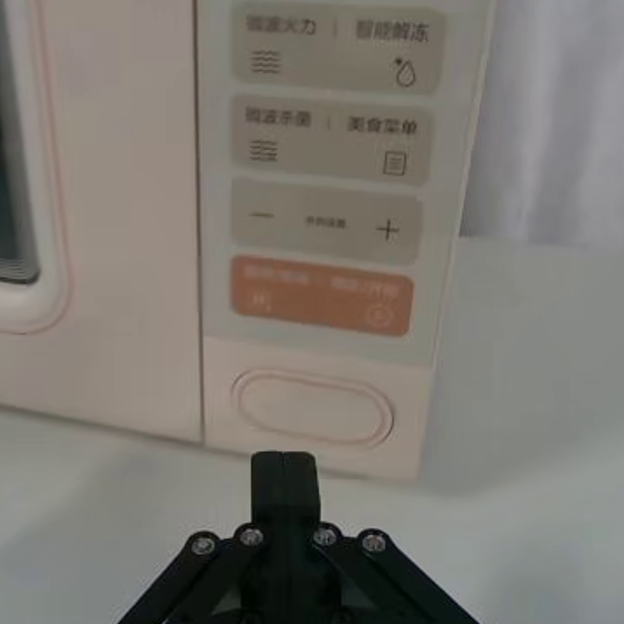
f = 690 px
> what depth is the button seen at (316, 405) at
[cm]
around 24.1 centimetres
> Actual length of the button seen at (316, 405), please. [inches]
around 2.2 inches
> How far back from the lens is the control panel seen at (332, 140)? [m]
around 0.198 metres
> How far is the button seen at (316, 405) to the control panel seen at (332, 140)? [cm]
around 9.7 centimetres
